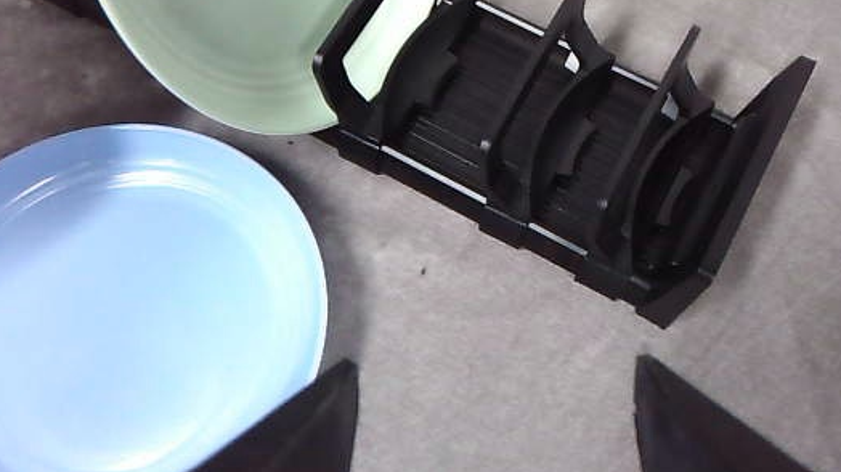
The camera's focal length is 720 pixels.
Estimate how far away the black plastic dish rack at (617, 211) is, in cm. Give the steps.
Actual size ≈ 18.1 cm
Opposite edges: (349, 8), (750, 199)
Size in pixels = √((750 - 349)² + (199 - 8)²) = 444 px
Depth = focal length · actual size / size in pixels = 720 · 18.1 / 444 = 29.4 cm
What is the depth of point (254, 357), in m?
0.33
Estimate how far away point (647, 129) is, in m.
0.30
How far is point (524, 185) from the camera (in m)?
0.32
